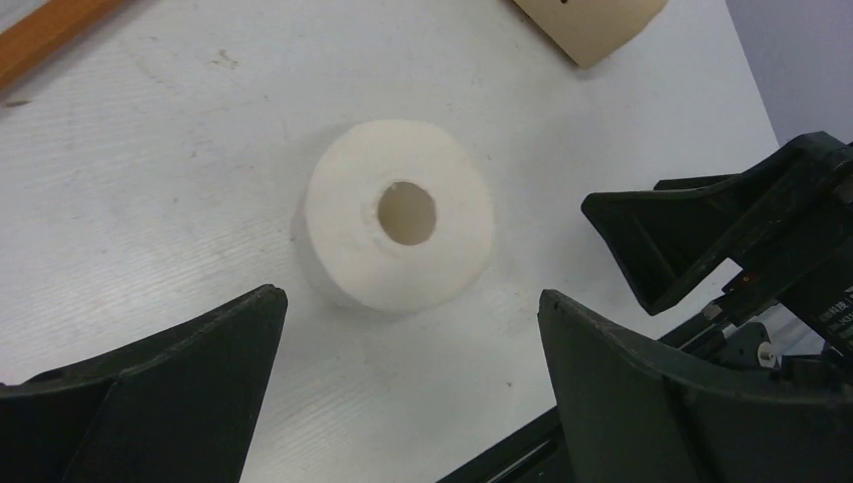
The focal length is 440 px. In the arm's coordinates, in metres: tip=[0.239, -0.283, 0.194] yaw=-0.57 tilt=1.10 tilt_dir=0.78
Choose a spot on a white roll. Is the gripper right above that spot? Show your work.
White roll: at (392, 228)
Going straight down, the gripper lands at: (354, 304)
Gap right in the picture ≈ 0.022 m
Gap up in the picture ≈ 0.043 m
Picture right, in the arm's axes = (cos(yaw), sin(yaw)) = (cos(-0.57), sin(-0.57)) = (0.842, -0.540)
Picture up, in the arm's axes = (-sin(yaw), cos(yaw)) = (0.540, 0.842)
Move = gap right · picture right + gap up · picture up = 0.022 · (0.842, -0.540) + 0.043 · (0.540, 0.842) = (0.042, 0.024) m
Goal = tip + move = (0.239, -0.283) + (0.042, 0.024) = (0.281, -0.259) m
Distance to move = √(0.042² + 0.024²) = 0.048 m
Lined up (within 0.02 m)? 0.048 ≥ 0.02, so no
